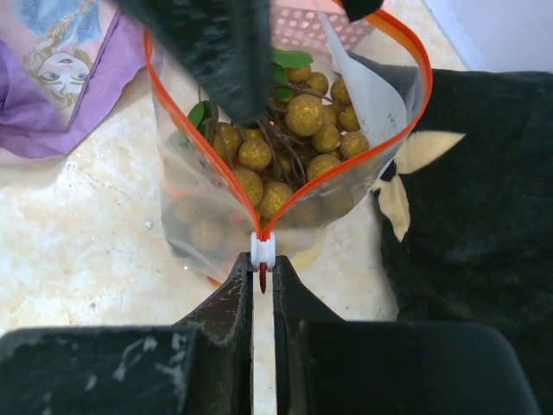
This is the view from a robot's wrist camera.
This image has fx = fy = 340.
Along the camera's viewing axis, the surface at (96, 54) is 365 mm out.
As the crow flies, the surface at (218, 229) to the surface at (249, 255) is 79 mm.
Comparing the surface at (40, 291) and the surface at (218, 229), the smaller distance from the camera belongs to the surface at (218, 229).
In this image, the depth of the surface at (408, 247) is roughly 356 mm.
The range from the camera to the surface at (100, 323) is 310 mm.
